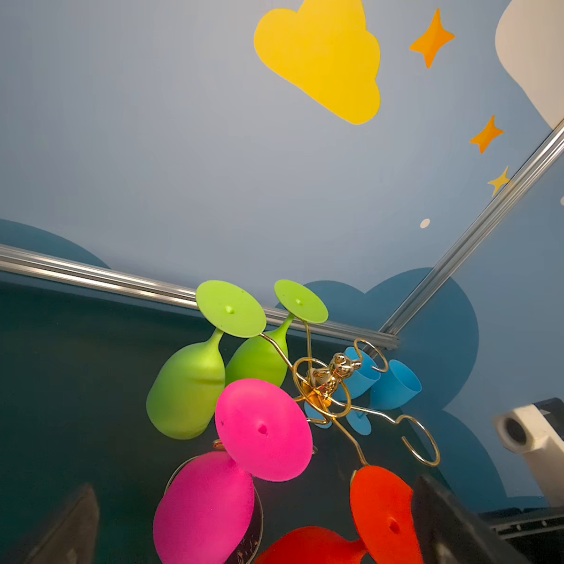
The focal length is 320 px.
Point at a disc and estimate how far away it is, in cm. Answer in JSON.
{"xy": [231, 310], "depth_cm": 30.8}
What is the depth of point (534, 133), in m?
0.696
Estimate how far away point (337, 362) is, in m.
0.290
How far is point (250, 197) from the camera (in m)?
0.617
